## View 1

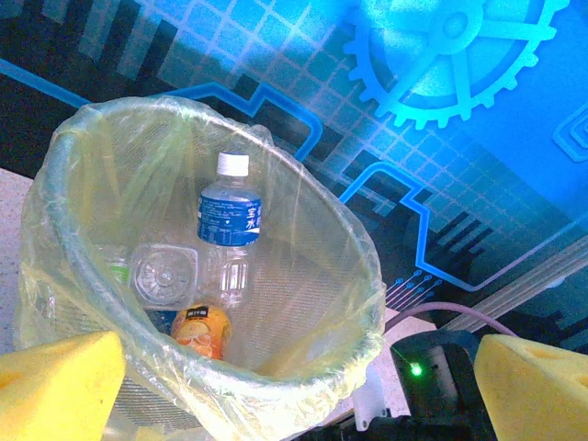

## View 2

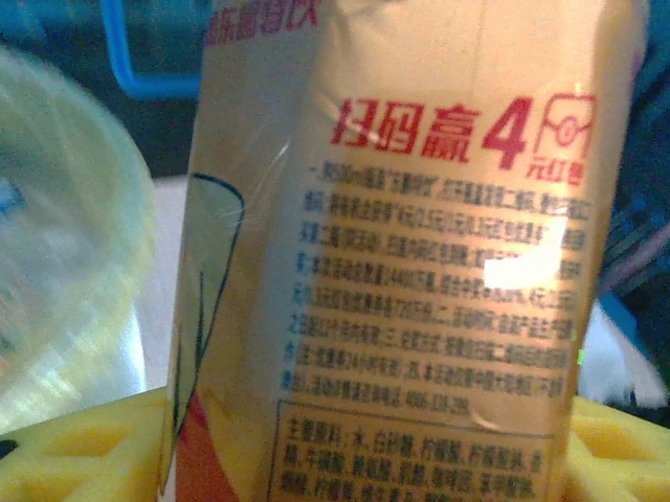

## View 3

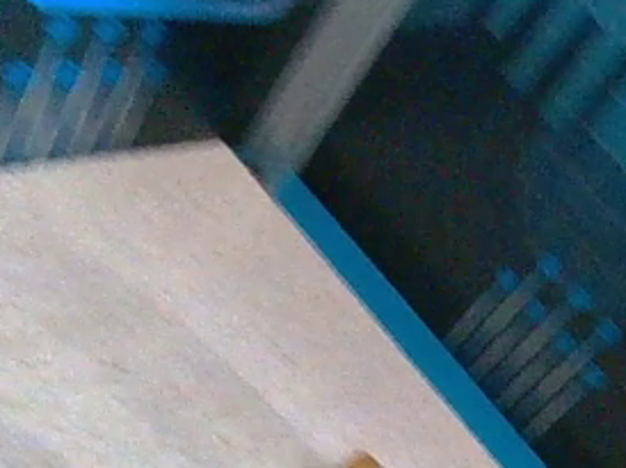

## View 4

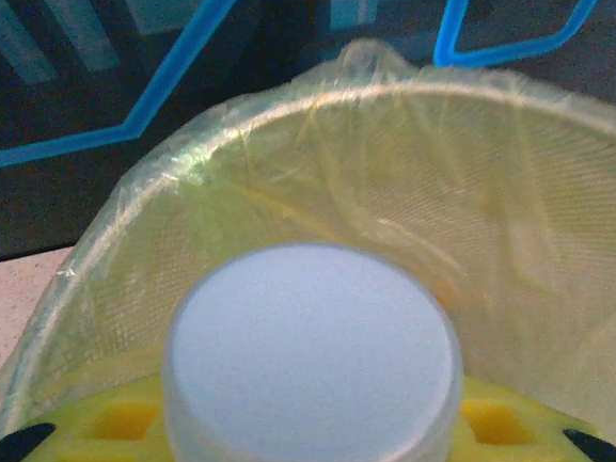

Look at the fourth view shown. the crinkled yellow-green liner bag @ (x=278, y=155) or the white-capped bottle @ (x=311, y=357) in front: the white-capped bottle
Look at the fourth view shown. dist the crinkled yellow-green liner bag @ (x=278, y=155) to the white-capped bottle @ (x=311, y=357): 136 mm
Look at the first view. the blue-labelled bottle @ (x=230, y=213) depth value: 343 mm
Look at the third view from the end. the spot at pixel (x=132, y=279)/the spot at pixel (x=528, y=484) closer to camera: the spot at pixel (x=528, y=484)
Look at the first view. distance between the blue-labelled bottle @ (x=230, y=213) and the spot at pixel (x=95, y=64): 267 mm
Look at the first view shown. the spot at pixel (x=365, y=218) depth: 655 mm
